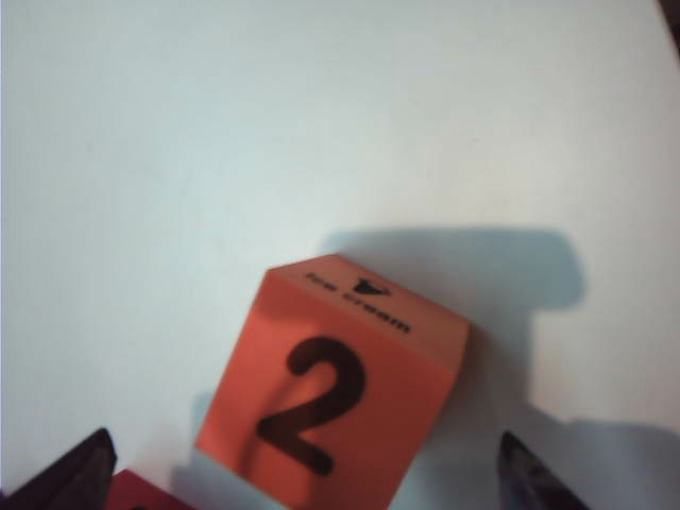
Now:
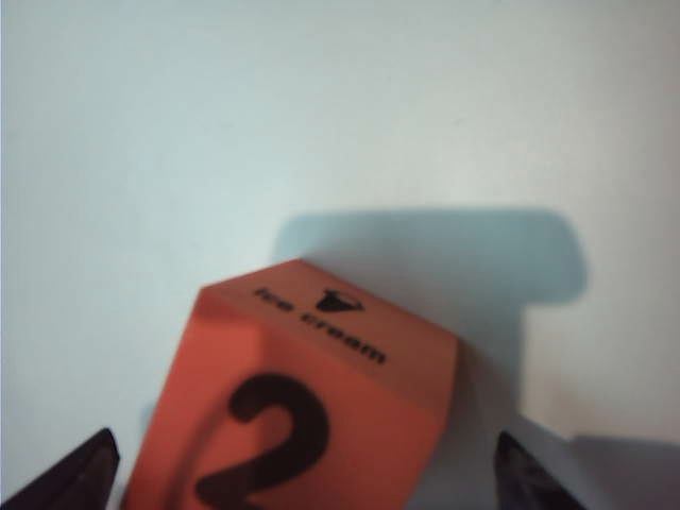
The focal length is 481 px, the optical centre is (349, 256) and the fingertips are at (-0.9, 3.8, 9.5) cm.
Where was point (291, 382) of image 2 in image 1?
[335, 343]
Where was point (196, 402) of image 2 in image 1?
[263, 357]
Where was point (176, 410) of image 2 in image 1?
[248, 363]
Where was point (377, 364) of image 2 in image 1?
[403, 333]
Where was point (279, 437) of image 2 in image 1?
[326, 385]
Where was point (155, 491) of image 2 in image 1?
[226, 431]
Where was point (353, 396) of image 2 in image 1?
[385, 355]
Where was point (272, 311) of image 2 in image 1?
[320, 290]
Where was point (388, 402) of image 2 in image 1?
[412, 359]
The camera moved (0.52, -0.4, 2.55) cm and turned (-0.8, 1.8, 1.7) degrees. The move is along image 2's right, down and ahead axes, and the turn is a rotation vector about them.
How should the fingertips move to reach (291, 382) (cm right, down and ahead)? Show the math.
Same point in image 1: (335, 343)
Lens distortion: small
With the camera's turn undone = (335, 343) rotated by (0.8, -1.8, -1.7) degrees = (322, 337)
Shift in y = 337 - 382 = -45 px
Pixels from centre = 337 - 256 = 81 px
Depth = (focal length * move down - pixels from centre * move ahead) / shift = (481 * (-0.4) - 81 * 2.55) / (-45) = (-192.4 - 206.55) / (-45) = -398.95 / (-45) = 8.9 cm
Right of the camera = (x - centre x) * depth / focal length = (291 - 349) * 8.9 / 481 = -1.1 cm
Down from the camera = (y - centre y) * depth / focal length = (382 - 256) * 8.9 / 481 = 2.3 cm
Offset = (right, down, depth) - fingertips = (-1.1, 2.3, 8.9) - (-0.9, 3.8, 9.5) = (-0.2, -1.5, -0.6) cm
Between the fingers? maybe
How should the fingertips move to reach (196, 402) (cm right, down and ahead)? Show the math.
Same point in image 1: (263, 357)
Lens distortion: small
With the camera's turn undone = (263, 357) rotated by (0.8, -1.8, -1.7) degrees = (251, 353)
Shift in x = 251 - 196 = 55 px
Pixels from centre = 251 - 349 = -98 px
Depth = (focal length * move right - pixels from centre * move ahead) / shift = (481 * 0.52 - (-98) * 2.55) / 55 = (250.12 - (-249.9)) / 55 = 500.02 / 55 = 9.1 cm
Right of the camera = (x - centre x) * depth / focal length = (196 - 349) * 9.1 / 481 = -2.9 cm
Down from the camera = (y - centre y) * depth / focal length = (402 - 256) * 9.1 / 481 = 2.8 cm
Offset = (right, down, depth) - fingertips = (-2.9, 2.8, 9.1) - (-0.9, 3.8, 9.5) = (-2.0, -1.0, -0.4) cm
Between the fingers? maybe
